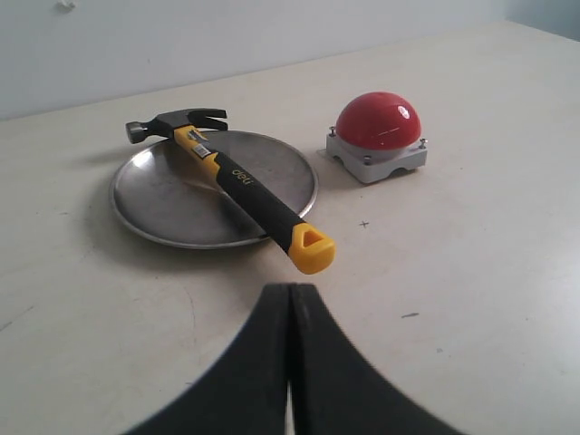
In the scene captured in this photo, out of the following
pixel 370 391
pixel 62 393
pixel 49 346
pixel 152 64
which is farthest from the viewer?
pixel 152 64

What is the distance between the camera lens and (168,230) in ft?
1.302

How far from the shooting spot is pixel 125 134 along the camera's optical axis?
0.551 metres

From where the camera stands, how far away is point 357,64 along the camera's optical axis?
2.515ft

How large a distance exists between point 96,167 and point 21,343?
0.227m

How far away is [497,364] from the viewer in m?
0.303

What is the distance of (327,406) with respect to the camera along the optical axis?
0.214 ft

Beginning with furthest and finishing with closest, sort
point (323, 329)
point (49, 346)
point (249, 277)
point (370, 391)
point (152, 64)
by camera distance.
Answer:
point (152, 64) → point (249, 277) → point (49, 346) → point (323, 329) → point (370, 391)

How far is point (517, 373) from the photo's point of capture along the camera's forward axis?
29.8 cm

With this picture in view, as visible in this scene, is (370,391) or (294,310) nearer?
(370,391)

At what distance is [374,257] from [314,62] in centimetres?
48.6

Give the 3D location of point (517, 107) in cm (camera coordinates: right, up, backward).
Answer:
(32.3, 12.7, -63.6)

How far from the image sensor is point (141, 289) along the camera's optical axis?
1.147 ft

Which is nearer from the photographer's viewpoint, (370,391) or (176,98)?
(370,391)

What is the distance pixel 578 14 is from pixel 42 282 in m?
1.346

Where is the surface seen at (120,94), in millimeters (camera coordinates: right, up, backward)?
(-239, 146, -638)

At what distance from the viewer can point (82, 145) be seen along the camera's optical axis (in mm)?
529

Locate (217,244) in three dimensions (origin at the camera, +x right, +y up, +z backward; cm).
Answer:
(-6.0, -3.9, -37.2)

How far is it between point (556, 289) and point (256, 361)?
1.174 ft

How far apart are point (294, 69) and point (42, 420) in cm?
61.0

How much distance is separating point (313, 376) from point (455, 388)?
255mm

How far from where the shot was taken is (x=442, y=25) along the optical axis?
915 mm

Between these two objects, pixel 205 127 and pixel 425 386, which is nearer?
pixel 425 386
